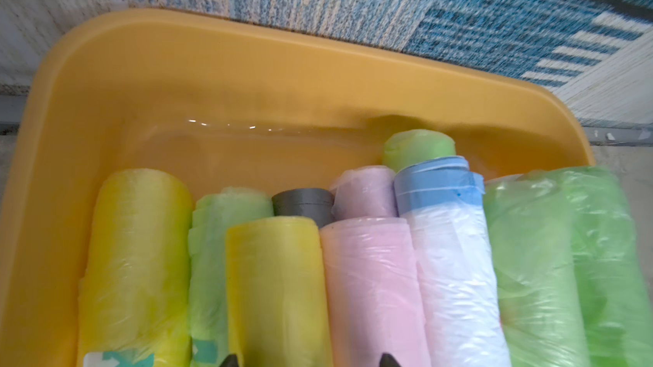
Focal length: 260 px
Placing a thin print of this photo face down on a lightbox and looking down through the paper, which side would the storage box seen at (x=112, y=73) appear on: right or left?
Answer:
right
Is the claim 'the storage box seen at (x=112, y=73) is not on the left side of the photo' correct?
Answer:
no
